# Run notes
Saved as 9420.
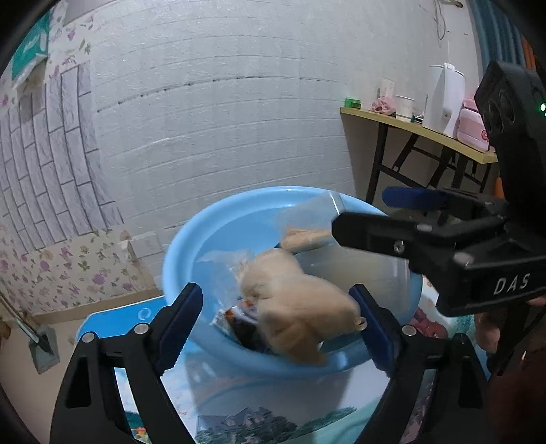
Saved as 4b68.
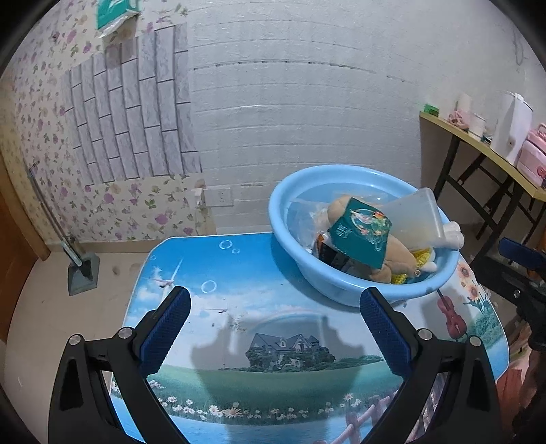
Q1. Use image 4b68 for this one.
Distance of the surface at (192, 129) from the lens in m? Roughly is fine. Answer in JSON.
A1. {"value_m": 0.64}

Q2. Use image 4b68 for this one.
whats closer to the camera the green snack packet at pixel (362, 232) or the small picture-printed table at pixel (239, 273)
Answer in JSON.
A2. {"value": "green snack packet"}

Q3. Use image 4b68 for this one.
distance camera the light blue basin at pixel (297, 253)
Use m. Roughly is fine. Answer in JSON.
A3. {"value_m": 0.18}

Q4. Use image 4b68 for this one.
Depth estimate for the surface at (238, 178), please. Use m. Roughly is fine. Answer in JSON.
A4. {"value_m": 0.79}

